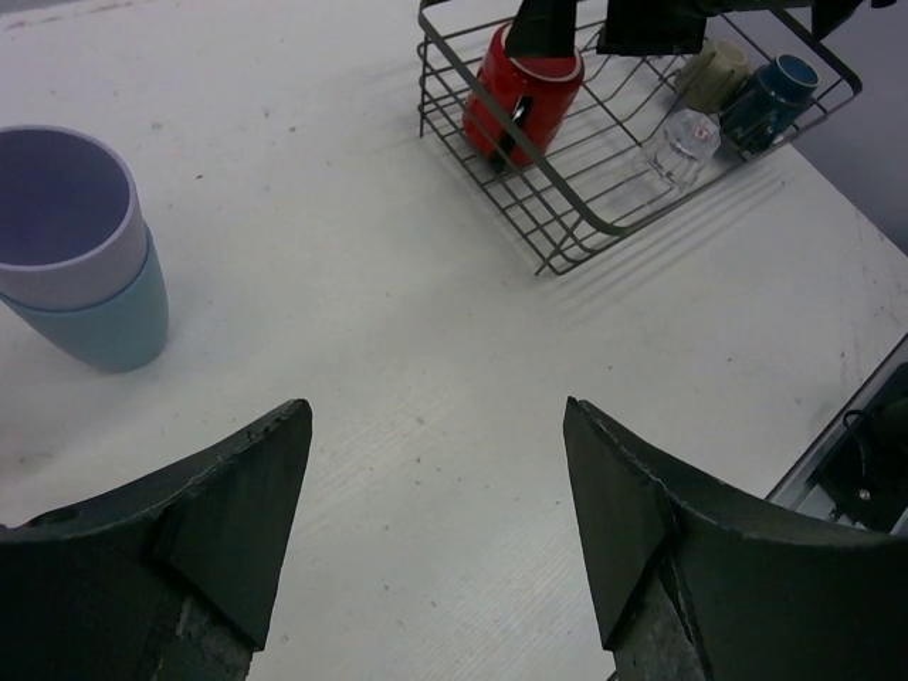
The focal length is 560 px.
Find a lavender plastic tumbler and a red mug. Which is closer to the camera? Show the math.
Lavender plastic tumbler: at (74, 240), depth ≈ 30.9 cm
Red mug: at (534, 88), depth ≈ 43.2 cm
Comparison: 30.9 < 43.2
Answer: lavender plastic tumbler
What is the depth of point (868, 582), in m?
0.04
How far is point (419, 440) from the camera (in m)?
0.39
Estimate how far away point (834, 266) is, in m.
0.60
